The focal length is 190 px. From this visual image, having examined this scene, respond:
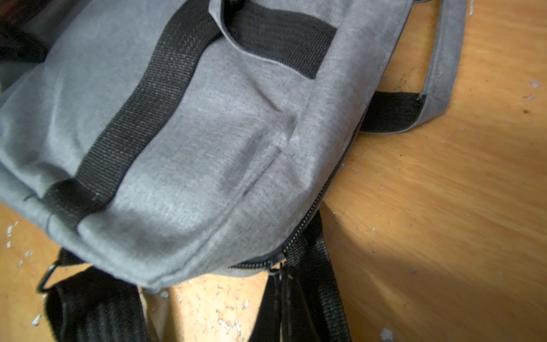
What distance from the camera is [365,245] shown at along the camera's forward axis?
0.382ft

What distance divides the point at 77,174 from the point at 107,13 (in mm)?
135

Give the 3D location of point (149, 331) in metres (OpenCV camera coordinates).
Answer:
(-0.082, 0.100, 0.127)

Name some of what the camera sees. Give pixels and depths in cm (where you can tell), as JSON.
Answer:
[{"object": "zipper", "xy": [318, 204]}, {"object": "black shoulder strap", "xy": [94, 310], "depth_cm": 11.8}]

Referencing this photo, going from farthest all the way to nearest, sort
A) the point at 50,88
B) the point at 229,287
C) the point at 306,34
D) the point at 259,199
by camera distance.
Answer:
the point at 50,88 > the point at 229,287 > the point at 306,34 > the point at 259,199

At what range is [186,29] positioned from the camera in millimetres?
116

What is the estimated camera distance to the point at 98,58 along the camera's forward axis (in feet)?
0.448

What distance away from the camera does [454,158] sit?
0.403 feet

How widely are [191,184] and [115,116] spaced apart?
69 millimetres

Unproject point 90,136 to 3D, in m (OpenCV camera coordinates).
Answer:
(-0.105, -0.018, 0.109)

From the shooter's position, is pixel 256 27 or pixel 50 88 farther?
pixel 50 88

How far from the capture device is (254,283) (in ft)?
0.401

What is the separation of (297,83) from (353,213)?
0.082 meters

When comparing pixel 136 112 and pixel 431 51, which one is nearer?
pixel 136 112

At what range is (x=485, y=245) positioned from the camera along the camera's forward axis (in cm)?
10.5

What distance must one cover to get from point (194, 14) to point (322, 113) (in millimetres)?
102

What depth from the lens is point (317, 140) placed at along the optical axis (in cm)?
8.1

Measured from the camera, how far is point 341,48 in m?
0.090
